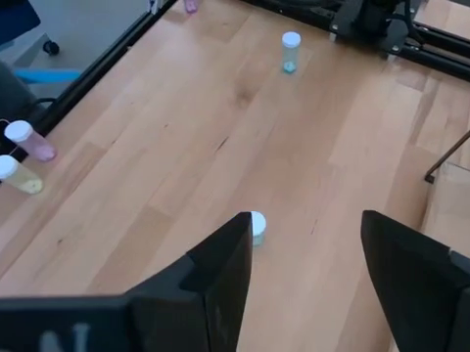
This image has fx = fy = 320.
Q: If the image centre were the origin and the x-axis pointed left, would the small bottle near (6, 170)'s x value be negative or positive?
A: positive
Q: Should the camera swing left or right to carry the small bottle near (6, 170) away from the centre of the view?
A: right
